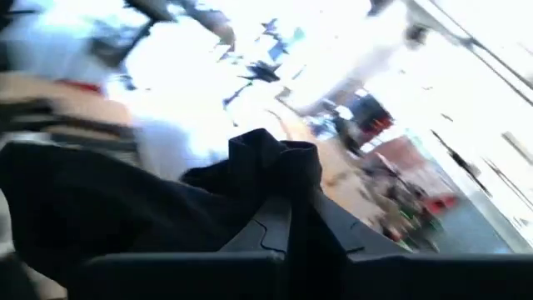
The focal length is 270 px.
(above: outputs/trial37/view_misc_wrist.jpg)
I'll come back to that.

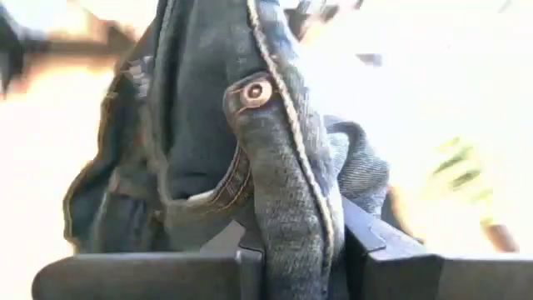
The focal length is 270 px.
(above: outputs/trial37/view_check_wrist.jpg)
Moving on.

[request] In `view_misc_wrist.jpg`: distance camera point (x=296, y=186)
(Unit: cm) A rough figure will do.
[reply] Roughly 10 centimeters.
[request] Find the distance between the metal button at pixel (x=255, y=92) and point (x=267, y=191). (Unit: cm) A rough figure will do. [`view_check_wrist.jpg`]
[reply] Roughly 3 centimeters.
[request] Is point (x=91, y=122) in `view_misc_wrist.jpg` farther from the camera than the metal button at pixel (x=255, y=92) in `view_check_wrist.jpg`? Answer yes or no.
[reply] Yes.
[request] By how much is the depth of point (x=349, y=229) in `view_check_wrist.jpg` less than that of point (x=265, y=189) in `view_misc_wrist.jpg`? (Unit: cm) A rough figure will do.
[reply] 4 centimeters.
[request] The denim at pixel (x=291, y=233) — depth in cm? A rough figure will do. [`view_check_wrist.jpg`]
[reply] Roughly 7 centimeters.
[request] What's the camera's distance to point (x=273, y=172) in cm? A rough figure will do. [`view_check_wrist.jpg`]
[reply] Roughly 7 centimeters.
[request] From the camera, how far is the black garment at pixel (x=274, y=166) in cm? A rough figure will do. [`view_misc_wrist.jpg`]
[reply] Roughly 10 centimeters.
